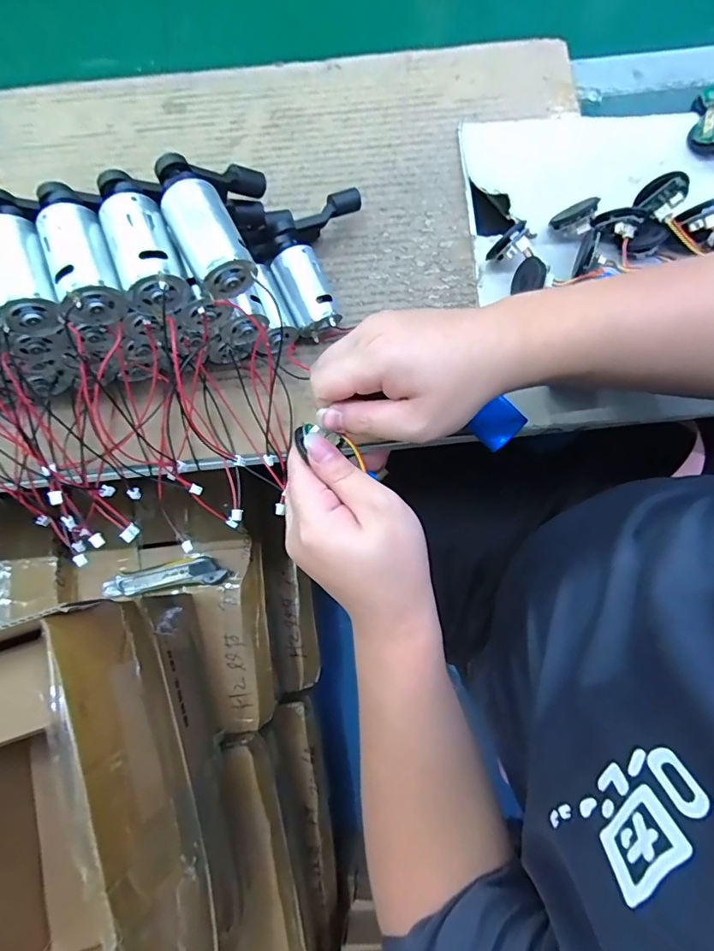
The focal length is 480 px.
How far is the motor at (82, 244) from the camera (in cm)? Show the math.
Edges: (52, 181), (101, 324)
Physical size across the line of sight ≈ 8.8 cm
Size in the image = √((101 − 52)² + (324 − 181)²) = 151 px
Distance from the camera = focal length × physical size ÷ size in the image = 480 × 8.8 ÷ 151 = 28.0 cm
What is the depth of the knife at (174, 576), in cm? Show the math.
Edges: (101, 589), (229, 570)
Physical size across the line of sight ≈ 16.3 cm
Size in the image = √((229 − 101)² + (589 − 570)²) = 129 px
Distance from the camera = focal length × physical size ÷ size in the image = 480 × 16.3 ÷ 129 = 60.7 cm
